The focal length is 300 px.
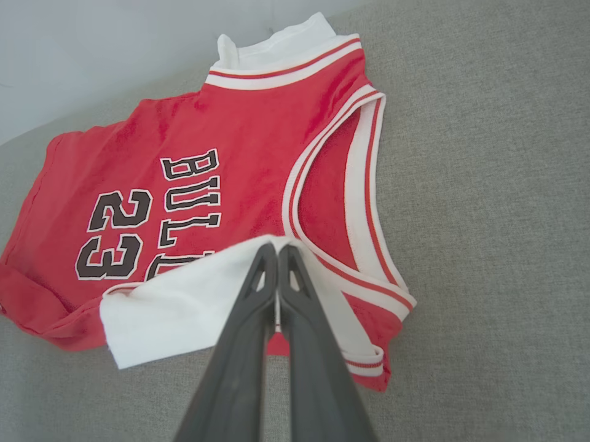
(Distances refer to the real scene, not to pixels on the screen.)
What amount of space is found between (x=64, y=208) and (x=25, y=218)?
8.4cm

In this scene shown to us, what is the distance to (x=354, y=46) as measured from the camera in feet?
0.779

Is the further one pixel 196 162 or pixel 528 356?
pixel 196 162

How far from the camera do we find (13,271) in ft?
0.881

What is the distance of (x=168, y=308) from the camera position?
0.142 metres

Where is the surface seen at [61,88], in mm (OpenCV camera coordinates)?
(-454, -260, 561)

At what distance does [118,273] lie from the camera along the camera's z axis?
255mm

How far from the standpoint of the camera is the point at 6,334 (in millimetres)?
294

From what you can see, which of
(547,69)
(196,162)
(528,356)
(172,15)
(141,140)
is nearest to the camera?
(528,356)

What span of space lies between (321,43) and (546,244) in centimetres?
23.9

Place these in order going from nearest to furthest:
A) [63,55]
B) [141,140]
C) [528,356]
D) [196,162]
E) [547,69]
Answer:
[528,356] → [547,69] → [196,162] → [141,140] → [63,55]

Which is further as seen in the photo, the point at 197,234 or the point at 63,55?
the point at 63,55

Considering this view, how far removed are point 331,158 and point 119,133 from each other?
0.231 m

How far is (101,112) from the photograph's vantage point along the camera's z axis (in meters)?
0.392

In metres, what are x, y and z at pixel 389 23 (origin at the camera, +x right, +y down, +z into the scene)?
(0.085, -0.178, 0.268)

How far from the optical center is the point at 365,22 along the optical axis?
0.923 ft

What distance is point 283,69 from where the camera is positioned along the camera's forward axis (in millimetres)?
259

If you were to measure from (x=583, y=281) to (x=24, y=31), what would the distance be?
0.736 metres

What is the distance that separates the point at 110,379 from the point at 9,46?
59.3 centimetres

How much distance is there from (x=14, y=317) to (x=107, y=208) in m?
0.122

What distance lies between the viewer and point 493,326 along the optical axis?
0.534 feet

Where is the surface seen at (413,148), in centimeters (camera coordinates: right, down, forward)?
(8.1, -5.0, 20.8)

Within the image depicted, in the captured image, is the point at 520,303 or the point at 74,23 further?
the point at 74,23
